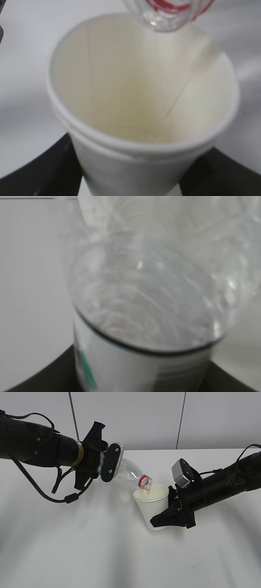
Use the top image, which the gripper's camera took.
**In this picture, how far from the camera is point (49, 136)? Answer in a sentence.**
The distance between the lens and point (49, 136) is 8.3 inches.

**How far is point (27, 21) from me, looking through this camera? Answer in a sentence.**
In camera coordinates, point (27, 21) has a depth of 13.5 inches.

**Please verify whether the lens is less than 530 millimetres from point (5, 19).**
Yes.

